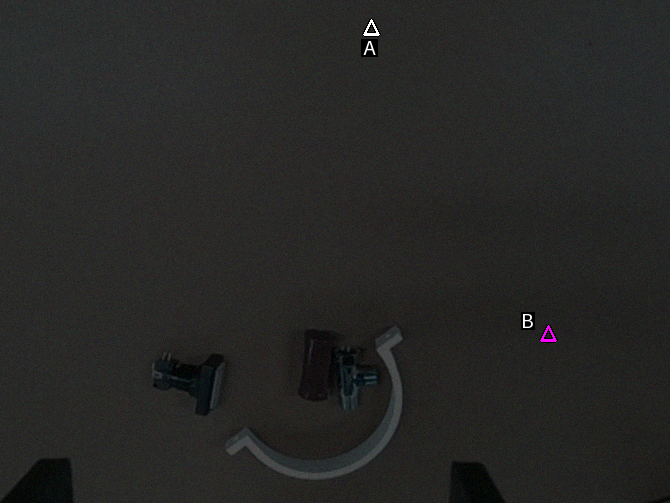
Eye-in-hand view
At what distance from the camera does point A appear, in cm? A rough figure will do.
56 cm
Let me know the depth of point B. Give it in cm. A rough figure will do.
63 cm
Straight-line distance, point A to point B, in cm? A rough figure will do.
33 cm
